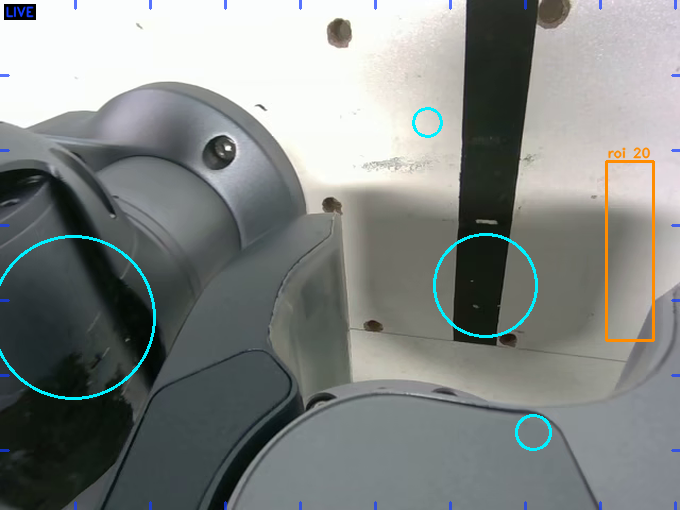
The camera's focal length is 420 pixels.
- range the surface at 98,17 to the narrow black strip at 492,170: 15.9 centimeters.
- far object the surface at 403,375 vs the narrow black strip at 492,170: The surface at 403,375.
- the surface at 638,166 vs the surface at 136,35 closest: The surface at 638,166.
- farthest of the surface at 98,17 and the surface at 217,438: The surface at 98,17.
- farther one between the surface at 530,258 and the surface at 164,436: The surface at 530,258.
